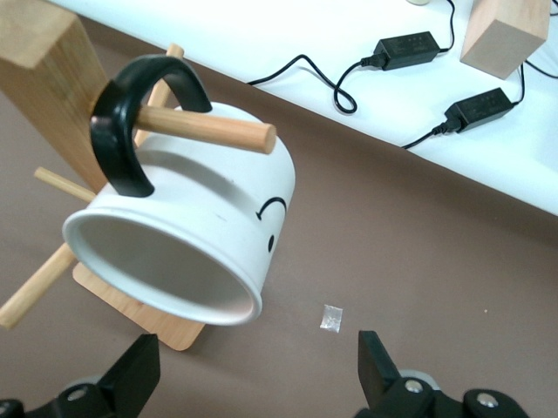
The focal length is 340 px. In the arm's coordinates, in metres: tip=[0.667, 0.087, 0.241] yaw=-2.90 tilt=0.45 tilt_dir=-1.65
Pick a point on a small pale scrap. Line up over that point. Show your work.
Small pale scrap: pixel (332, 313)
Spot straight below the gripper: (243, 336)
Offset right in the image ≈ 0.110 m
Offset up in the image ≈ 0.024 m
Image right, in the arm's axes = (cos(yaw), sin(yaw)) = (cos(-2.90), sin(-2.90)) = (-0.971, -0.239)
Image up, in the arm's axes = (-sin(yaw), cos(yaw)) = (0.239, -0.971)
Move = offset right · image right + offset up · image up = 0.110 · (-0.971, -0.239) + 0.024 · (0.239, -0.971) = (-0.101, -0.050) m
Target = tip + move = (0.667, 0.087) + (-0.101, -0.050) = (0.566, 0.037) m
Distance to move = √((-0.101)² + (-0.050)²) = 0.113 m
Lined up before the move (within 0.02 m)? 0.113 ≥ 0.02, so no
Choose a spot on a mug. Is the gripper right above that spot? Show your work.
Mug: pixel (180, 230)
Spot straight below the gripper: (243, 336)
Offset right in the image ≈ -0.034 m
Offset up in the image ≈ 0.040 m
Image right, in the arm's axes = (cos(yaw), sin(yaw)) = (cos(-2.90), sin(-2.90)) = (-0.971, -0.239)
Image up, in the arm's axes = (-sin(yaw), cos(yaw)) = (0.239, -0.971)
Move = offset right · image right + offset up · image up = -0.034 · (-0.971, -0.239) + 0.040 · (0.239, -0.971) = (0.043, -0.031) m
Target = tip + move = (0.667, 0.087) + (0.043, -0.031) = (0.710, 0.056) m
Distance to move = √(0.043² + (-0.031)²) = 0.053 m
Lined up (within 0.02 m)? 0.053 ≥ 0.02, so no
